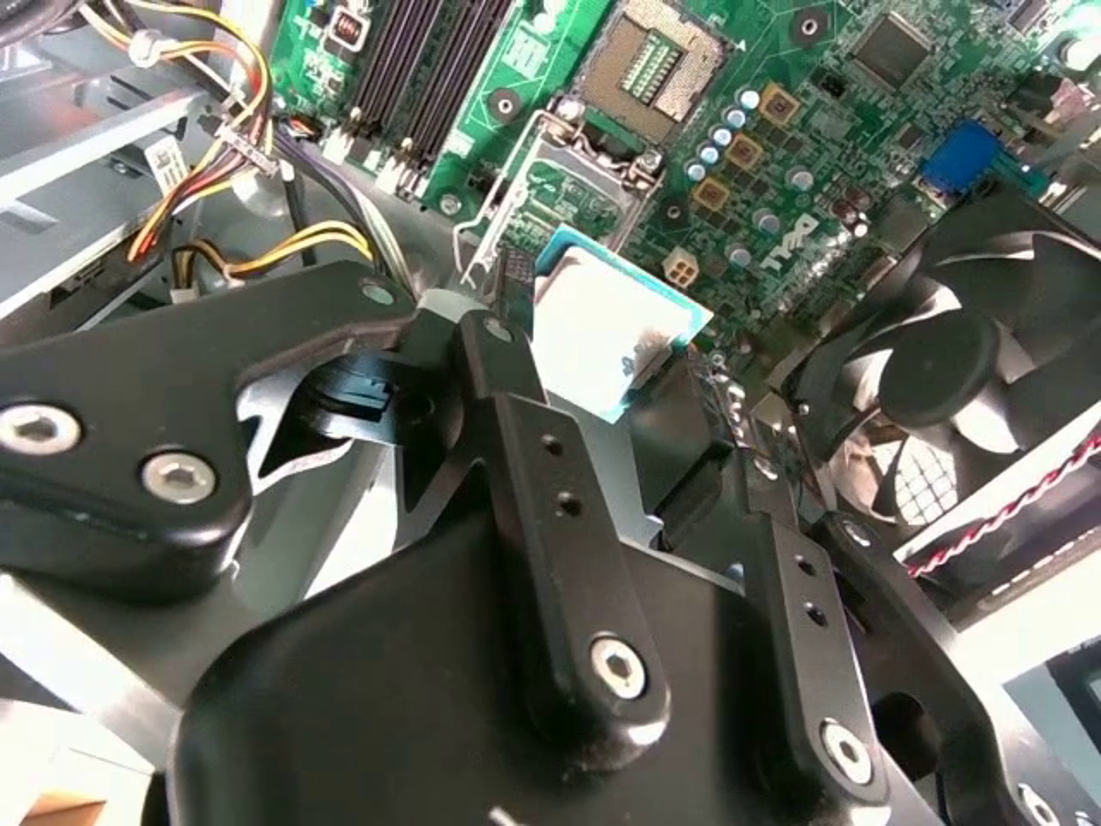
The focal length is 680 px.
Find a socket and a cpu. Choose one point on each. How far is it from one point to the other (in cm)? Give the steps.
Socket: pixel (658, 64), depth ≈ 23.3 cm
Cpu: pixel (606, 332), depth ≈ 14.8 cm
Difference across the image ≈ 10.5 cm
Depth difference = 23.3 - 14.8 = 8.5 cm
Distance = sqrt(difference across the image^2 + depth difference^2) = sqrt(10.5^2 + 8.5^2) = 13.5 cm
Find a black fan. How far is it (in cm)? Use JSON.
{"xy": [964, 381], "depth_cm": 17.4}
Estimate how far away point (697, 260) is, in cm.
27.5
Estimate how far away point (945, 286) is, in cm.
20.7
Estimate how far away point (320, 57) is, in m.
0.240
